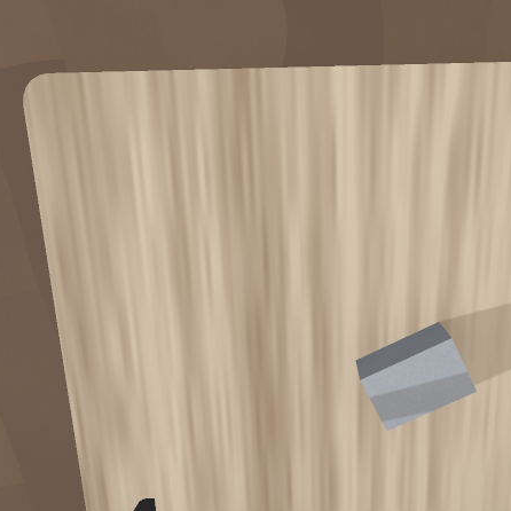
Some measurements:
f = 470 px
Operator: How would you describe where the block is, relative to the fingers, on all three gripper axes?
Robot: 0.7 inches to the right; 1.0 inches up; 0.8 inches forward
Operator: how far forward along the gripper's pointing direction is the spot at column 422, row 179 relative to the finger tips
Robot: 1.4 inches
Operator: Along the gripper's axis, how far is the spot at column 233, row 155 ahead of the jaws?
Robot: 1.4 inches
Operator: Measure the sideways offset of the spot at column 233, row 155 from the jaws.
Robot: 1.4 inches to the left
